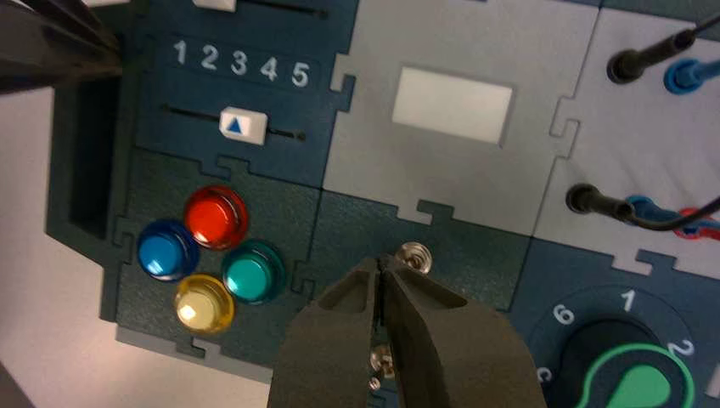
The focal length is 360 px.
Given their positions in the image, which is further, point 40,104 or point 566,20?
point 40,104

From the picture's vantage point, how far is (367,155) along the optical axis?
170 millimetres

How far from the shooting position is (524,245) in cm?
16.6

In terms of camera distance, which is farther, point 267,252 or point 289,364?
point 267,252

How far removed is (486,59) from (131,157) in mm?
179

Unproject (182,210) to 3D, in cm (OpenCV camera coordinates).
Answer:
(-9.1, 0.4, 18.5)

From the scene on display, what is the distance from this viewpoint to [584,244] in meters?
0.163

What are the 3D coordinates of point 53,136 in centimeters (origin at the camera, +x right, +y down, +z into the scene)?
(-16.0, -3.5, 18.8)

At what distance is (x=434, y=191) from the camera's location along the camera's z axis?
0.552 ft

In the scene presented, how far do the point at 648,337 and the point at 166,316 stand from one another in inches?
9.24

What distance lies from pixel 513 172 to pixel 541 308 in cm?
6.6

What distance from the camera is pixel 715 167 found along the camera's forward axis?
0.500 feet

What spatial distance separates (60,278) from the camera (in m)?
0.203

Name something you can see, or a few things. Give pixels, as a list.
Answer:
- top switch [415,257]

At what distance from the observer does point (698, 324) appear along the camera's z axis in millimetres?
162

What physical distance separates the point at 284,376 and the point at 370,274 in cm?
5.0

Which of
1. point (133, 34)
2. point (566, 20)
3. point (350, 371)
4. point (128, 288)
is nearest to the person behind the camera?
point (350, 371)

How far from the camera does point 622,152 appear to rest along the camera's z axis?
0.156m
